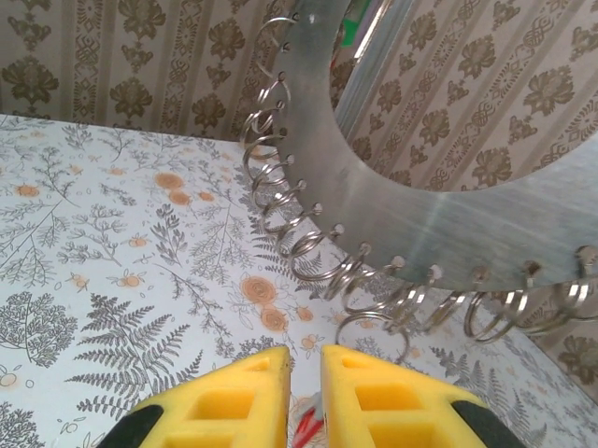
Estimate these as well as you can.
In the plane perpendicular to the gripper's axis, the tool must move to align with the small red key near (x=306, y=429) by 0.004 metres to the right and 0.210 metres down.
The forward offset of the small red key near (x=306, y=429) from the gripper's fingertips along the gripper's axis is 0.130 metres.
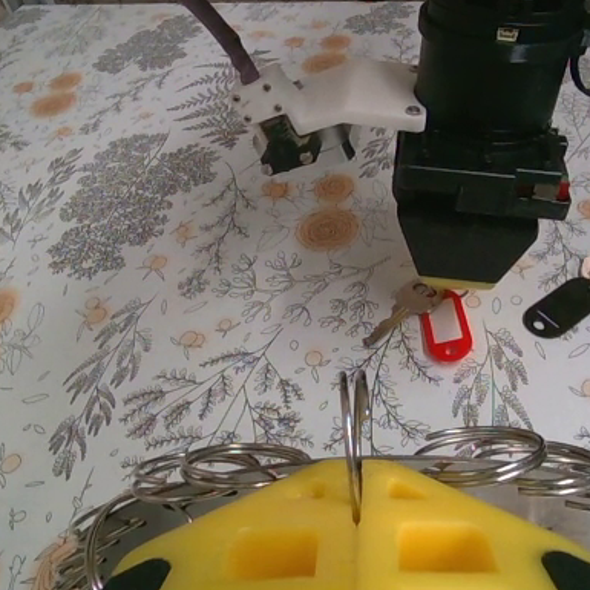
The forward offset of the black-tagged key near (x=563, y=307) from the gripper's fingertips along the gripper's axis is 0.200 metres.
